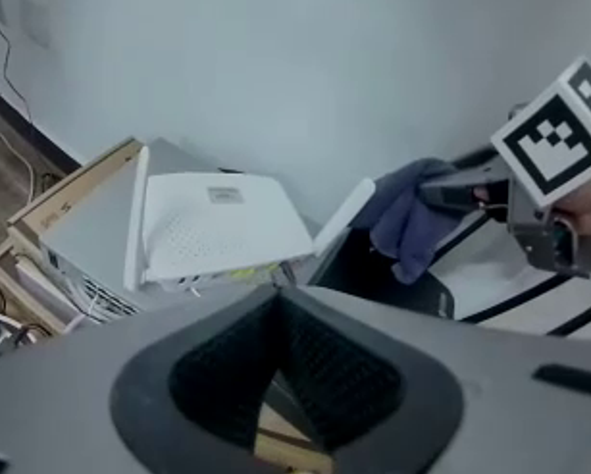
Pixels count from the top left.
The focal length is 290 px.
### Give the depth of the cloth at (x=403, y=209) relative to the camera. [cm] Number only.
31.2

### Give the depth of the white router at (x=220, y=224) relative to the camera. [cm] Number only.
29.0

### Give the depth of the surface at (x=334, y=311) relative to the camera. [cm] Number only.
9.9

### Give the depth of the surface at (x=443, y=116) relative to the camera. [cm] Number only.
31.4

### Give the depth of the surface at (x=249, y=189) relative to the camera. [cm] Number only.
33.8

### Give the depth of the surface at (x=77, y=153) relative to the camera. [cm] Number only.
53.9

